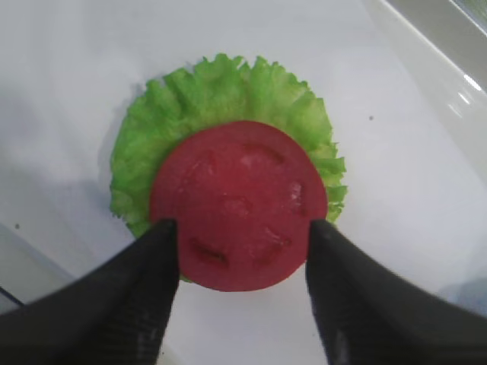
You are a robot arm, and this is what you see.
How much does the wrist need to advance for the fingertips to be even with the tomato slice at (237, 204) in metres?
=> 0.050
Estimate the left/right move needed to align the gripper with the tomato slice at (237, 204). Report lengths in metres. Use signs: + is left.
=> 0.003
